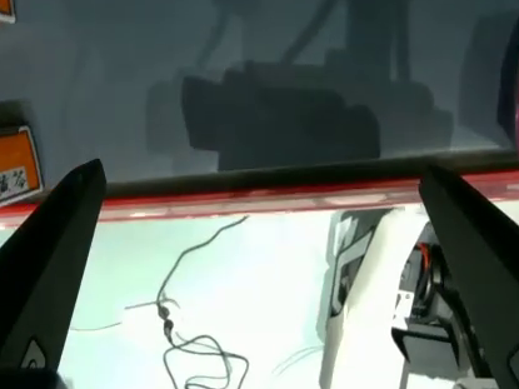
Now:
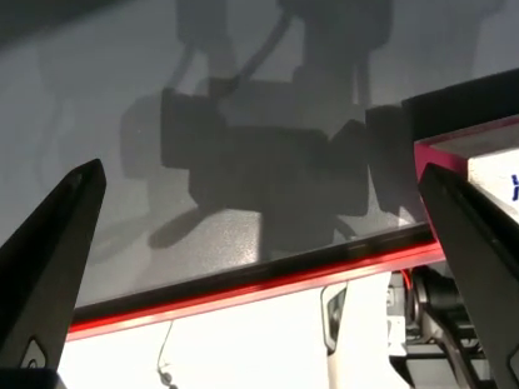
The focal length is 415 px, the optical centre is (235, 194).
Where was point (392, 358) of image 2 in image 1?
[393, 330]
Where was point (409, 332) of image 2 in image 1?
[414, 310]
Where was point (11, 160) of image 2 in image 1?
[162, 2]
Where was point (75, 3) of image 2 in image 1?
out of view
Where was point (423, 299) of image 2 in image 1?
[437, 280]
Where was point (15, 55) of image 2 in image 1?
out of view
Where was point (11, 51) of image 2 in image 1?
out of view
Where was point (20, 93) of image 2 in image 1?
out of view
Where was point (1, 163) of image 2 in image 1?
[150, 4]
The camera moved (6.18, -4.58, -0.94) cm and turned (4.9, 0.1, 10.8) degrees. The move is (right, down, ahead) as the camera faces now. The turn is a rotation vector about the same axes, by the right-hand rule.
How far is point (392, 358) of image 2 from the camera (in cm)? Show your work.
Match in image 1: (393, 330)
Lens distortion: small
Corrected for the turn = (393, 330) rotated by (-4.9, -0.1, -10.8) degrees = (424, 337)
Disparity in x = 424 - 392 = 32 px
Pixels from centre = 424 - 235 = 189 px
Depth = (focal length * move right - pixels from centre * move ahead) / disparity = (415 * 6.18 - 189 * (-0.94)) / 32 = (2564.7 - (-177.66)) / 32 = 2742.36 / 32 = 85.7 cm
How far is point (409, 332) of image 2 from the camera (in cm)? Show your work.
Match in image 1: (414, 310)
Lens distortion: small
Corrected for the turn = (414, 310) rotated by (-4.9, -0.1, -10.8) degrees = (440, 312)
Disparity in x = 440 - 409 = 31 px
Pixels from centre = 440 - 235 = 205 px
Depth = (focal length * move right - pixels from centre * move ahead) / disparity = (415 * 6.18 - 205 * (-0.94)) / 31 = (2564.7 - (-192.7)) / 31 = 2757.4 / 31 = 88.9 cm
